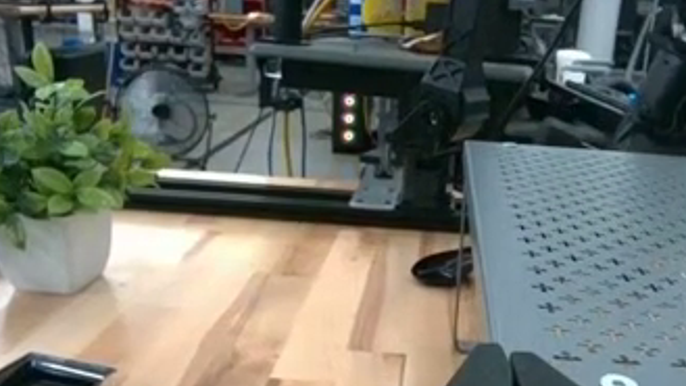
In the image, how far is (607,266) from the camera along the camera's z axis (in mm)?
237

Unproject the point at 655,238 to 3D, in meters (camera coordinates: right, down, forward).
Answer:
(0.131, 0.019, 0.267)

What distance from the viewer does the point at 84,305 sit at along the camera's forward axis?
2.010 feet

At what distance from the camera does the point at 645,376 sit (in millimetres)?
164

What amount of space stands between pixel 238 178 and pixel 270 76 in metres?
0.410

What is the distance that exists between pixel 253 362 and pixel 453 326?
16.7cm

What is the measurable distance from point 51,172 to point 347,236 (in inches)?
12.21

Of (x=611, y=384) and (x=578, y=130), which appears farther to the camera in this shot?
(x=578, y=130)

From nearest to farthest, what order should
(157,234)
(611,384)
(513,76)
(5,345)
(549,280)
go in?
(611,384) < (549,280) < (5,345) < (157,234) < (513,76)

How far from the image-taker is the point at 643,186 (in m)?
0.343

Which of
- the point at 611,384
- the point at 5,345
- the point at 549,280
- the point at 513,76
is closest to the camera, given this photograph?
the point at 611,384

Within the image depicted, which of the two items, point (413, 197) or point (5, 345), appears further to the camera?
point (413, 197)

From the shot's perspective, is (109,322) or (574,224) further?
(109,322)

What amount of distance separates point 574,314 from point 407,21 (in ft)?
4.485

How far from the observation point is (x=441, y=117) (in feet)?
2.337

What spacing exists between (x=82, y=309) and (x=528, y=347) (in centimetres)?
51.1

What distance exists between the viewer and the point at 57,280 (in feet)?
2.020

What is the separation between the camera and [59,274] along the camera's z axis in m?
0.613

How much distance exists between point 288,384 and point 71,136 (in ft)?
0.888

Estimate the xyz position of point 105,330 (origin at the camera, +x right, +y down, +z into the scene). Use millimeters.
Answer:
(-188, 112, 571)

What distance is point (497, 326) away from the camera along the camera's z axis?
7.41 inches

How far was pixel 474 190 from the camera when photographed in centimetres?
32.9

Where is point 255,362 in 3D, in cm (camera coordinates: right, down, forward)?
(-6.4, 12.8, 51.6)
